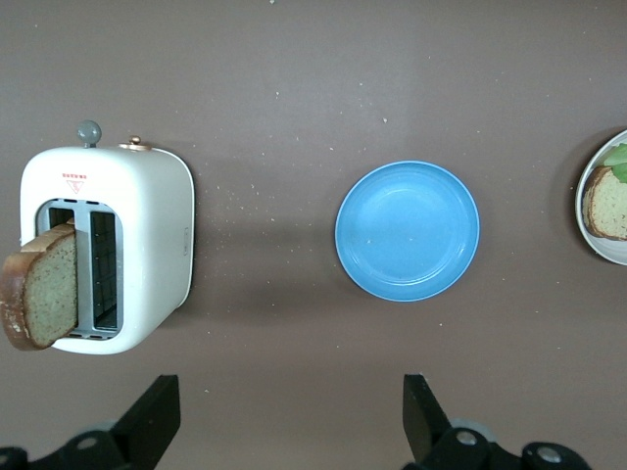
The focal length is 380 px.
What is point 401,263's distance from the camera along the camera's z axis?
1.798 feet

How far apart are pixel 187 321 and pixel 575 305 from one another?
1.937 ft

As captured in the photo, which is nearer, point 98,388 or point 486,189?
point 486,189

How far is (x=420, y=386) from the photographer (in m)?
0.136

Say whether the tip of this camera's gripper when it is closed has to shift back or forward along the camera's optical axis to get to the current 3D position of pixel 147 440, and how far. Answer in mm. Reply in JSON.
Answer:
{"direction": "back", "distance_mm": 41}

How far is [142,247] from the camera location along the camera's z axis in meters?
0.389

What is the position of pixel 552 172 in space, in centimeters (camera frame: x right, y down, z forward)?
(33.2, -9.4, 53.1)

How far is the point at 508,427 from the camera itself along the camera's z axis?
616 millimetres

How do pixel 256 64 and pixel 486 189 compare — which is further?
pixel 486 189

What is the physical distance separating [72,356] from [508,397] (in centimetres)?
69.2

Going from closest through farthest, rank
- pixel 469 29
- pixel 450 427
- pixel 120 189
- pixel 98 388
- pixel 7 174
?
1. pixel 450 427
2. pixel 120 189
3. pixel 469 29
4. pixel 7 174
5. pixel 98 388

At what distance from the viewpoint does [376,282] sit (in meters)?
0.548

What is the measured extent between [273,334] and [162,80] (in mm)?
391

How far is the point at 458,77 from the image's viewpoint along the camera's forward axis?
19.86 inches

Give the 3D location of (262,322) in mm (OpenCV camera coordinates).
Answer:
(-83, 126, 575)

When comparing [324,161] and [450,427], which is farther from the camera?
[324,161]

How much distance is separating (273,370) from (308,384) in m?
0.059

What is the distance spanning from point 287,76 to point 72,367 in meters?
0.548

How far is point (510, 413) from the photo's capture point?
611mm

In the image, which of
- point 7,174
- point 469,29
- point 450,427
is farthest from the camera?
point 7,174

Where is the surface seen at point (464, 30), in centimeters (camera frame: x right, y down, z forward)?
(19.4, -27.3, 49.3)

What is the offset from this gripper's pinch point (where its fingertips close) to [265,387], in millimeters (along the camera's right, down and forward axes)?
(-71, 172, 434)

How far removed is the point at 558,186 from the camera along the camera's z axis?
535 mm

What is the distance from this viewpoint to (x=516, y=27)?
1.614ft

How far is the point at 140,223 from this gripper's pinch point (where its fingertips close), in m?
0.287

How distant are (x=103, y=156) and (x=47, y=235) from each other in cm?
9.2

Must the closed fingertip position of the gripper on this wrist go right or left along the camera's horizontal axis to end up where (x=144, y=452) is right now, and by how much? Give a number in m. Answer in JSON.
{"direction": "left", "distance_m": 0.045}
